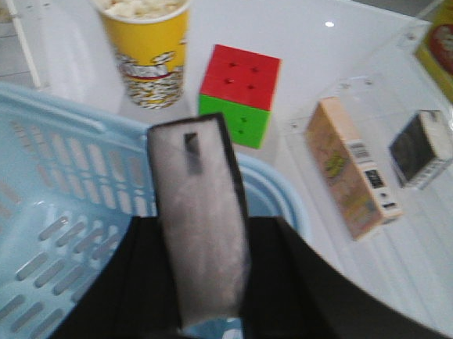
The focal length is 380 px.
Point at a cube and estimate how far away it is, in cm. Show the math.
Position in the image: (237, 94)
Endpoints: (200, 87), (271, 104)
Apparent size = √((271 − 200)² + (104 − 87)²) = 73 px
Physical size ≈ 8.6 cm
Depth = focal length × physical size ÷ apparent size = 380 × 8.6 ÷ 73 = 44.8 cm
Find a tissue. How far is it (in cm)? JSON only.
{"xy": [199, 222], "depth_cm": 9.6}
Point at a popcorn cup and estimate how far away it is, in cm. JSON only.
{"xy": [140, 34], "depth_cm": 40.5}
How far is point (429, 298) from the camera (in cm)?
43.5
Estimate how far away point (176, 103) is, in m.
0.553
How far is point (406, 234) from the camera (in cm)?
47.3
